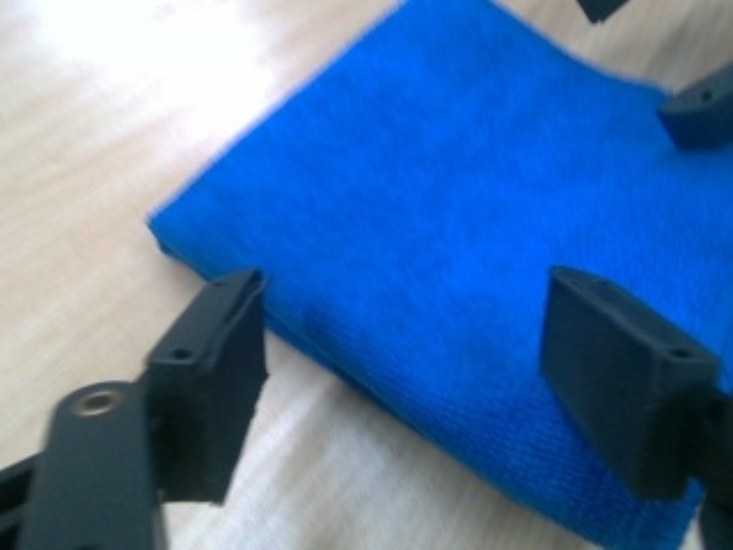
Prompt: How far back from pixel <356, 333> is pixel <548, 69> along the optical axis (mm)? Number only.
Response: 60

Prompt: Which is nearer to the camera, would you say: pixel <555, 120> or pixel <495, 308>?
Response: pixel <495, 308>

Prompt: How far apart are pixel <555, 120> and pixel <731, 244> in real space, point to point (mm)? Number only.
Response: 68

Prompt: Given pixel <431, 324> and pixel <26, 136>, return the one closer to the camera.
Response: pixel <431, 324>

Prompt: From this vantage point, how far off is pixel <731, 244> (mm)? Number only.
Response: 133

